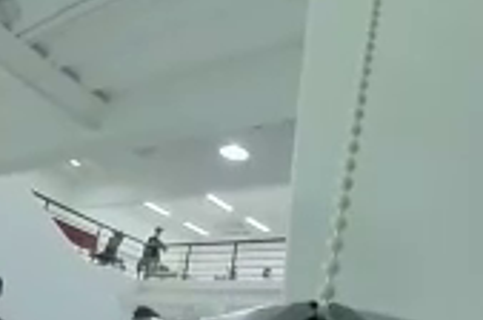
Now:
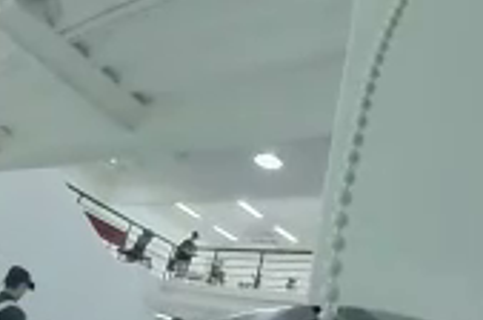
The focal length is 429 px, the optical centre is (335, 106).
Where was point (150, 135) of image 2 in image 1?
[113, 134]
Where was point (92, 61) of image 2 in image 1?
[51, 61]
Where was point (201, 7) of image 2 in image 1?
[158, 0]
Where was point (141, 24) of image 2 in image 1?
[99, 21]
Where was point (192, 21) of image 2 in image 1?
[150, 15]
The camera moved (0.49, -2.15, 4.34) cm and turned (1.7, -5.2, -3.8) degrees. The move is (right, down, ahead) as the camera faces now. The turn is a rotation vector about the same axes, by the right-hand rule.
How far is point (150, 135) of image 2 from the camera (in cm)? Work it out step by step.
Same point in image 1: (113, 134)
Lens distortion: too large to triangulate
Depth ≈ 219.9 cm
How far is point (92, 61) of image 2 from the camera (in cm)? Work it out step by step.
Same point in image 1: (51, 61)
Lens distortion: too large to triangulate
Depth ≈ 207.0 cm
